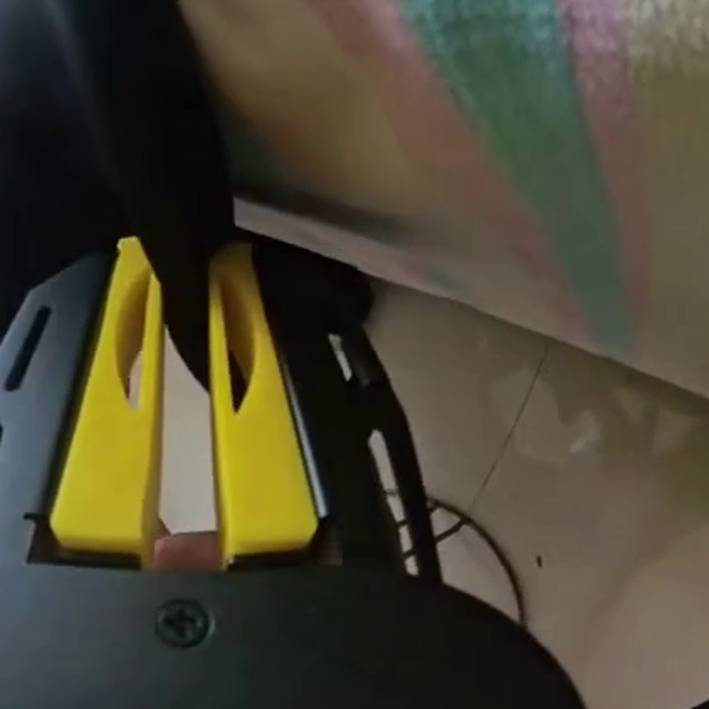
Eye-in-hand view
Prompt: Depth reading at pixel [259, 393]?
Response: 8.1 centimeters

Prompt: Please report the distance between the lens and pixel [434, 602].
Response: 5.9 centimeters

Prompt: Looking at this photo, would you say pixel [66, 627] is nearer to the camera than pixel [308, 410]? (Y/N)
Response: Y

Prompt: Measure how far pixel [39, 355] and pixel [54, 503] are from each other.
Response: 2.9 centimeters

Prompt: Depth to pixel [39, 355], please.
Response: 7.1 centimeters

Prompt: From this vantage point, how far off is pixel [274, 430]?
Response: 7.7 centimeters

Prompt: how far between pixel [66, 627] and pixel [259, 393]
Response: 4.8 centimeters

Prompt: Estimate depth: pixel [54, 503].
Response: 5.8 centimeters

